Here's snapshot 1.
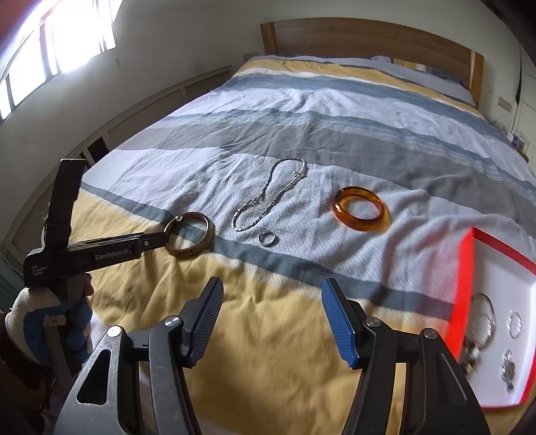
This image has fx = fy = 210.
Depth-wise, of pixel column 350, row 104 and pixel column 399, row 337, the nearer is pixel column 399, row 337.
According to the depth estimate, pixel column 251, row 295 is 20.4 cm from the camera.
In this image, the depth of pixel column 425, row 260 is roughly 19.9 cm.
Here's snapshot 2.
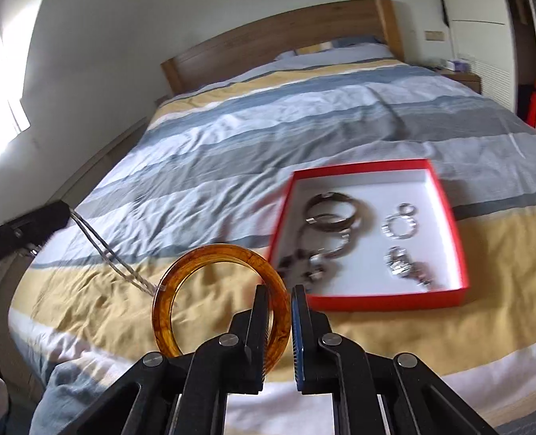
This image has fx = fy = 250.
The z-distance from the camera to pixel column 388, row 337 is 18.2 cm.
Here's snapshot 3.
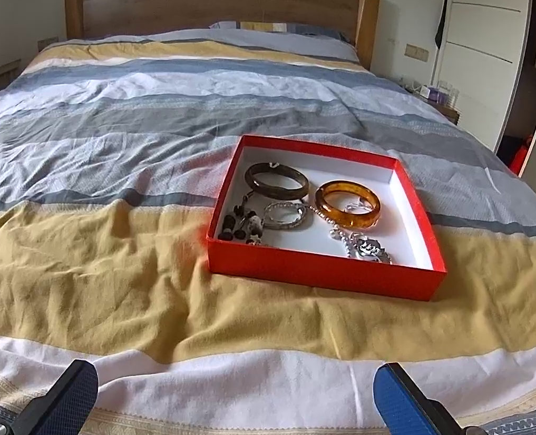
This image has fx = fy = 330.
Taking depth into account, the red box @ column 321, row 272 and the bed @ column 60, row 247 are 23.6 cm apart.
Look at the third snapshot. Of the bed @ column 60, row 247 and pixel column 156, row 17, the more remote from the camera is pixel column 156, row 17.
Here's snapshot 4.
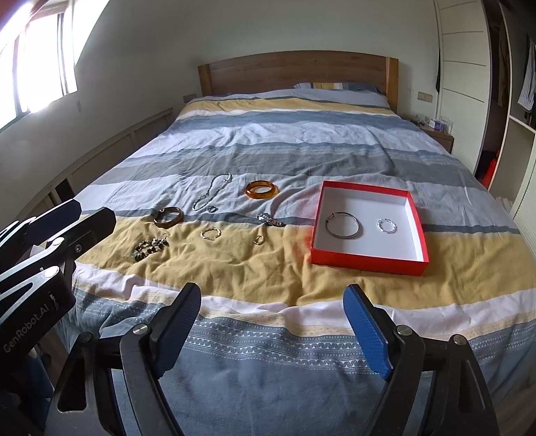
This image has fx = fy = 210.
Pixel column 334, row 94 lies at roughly 143.8 cm from the camera.
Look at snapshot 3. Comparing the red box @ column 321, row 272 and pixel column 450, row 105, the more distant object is pixel column 450, row 105.
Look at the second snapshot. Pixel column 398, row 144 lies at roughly 37.9 cm from the camera.
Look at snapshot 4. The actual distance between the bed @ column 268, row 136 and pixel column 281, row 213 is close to 54.0 cm.
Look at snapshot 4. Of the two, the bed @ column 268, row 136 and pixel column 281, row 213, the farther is the bed @ column 268, row 136.
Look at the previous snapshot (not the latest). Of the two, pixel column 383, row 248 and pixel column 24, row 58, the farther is pixel column 24, row 58.
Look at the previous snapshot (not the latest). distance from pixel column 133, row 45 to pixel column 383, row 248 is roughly 156.0 cm
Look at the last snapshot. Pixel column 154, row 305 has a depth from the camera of 26.9 cm.
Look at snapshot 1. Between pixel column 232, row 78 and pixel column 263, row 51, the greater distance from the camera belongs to pixel column 263, row 51.
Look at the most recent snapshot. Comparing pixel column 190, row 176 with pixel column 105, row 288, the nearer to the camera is pixel column 105, row 288.
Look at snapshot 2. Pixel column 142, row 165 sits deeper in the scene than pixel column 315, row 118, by 27.1 cm.
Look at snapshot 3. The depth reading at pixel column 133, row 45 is 133.7 cm.
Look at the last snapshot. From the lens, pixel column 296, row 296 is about 30.3 cm away.
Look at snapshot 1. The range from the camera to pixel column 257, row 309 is 19.4 cm.
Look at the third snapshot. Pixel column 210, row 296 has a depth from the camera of 24.0 cm.
